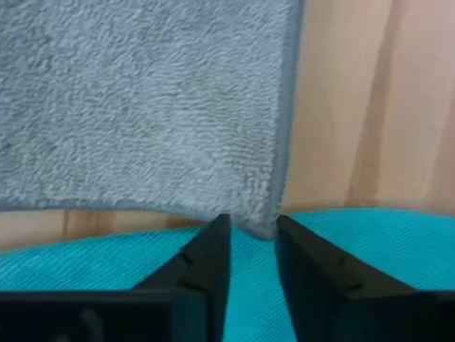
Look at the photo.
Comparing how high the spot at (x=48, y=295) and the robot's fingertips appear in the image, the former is lower.
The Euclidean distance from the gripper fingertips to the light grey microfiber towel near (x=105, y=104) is 7.6 cm.
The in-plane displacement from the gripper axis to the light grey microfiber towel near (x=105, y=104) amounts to 5.8 cm left and 4.0 cm up.
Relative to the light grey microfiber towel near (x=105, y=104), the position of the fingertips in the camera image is lower.
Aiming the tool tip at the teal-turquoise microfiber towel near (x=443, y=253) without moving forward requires 10.7 cm right and 4.0 cm down.
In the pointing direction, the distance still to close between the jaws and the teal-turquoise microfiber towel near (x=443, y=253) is 4.3 cm.
